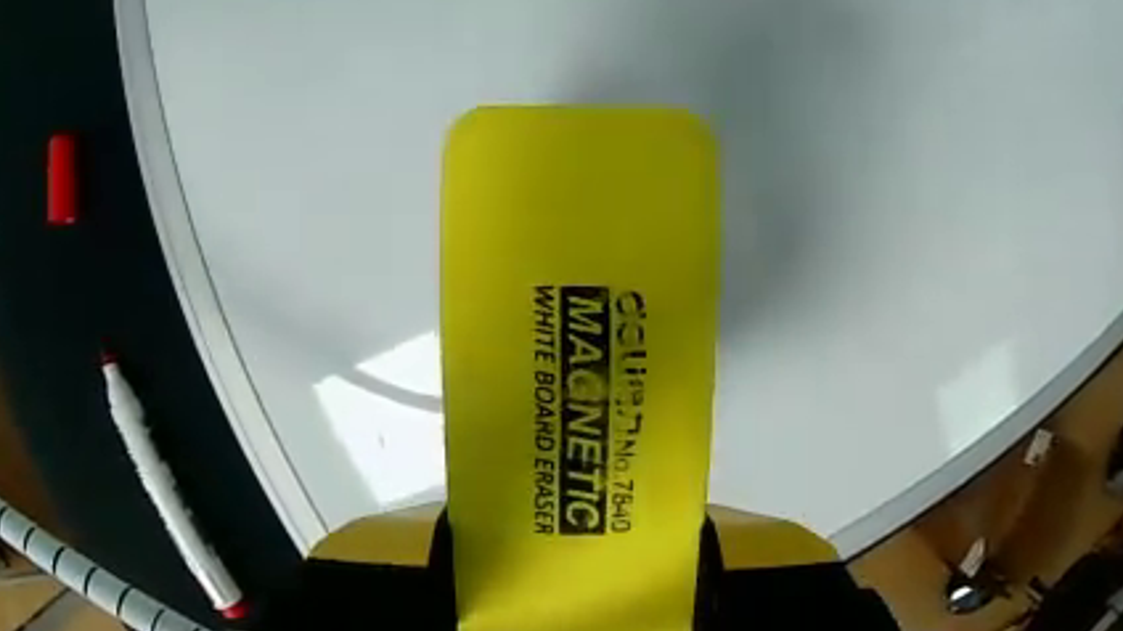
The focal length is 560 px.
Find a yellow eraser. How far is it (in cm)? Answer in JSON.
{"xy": [581, 210], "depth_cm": 8.8}
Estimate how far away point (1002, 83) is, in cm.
18.8
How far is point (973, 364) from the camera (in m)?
0.20
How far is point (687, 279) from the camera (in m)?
0.09
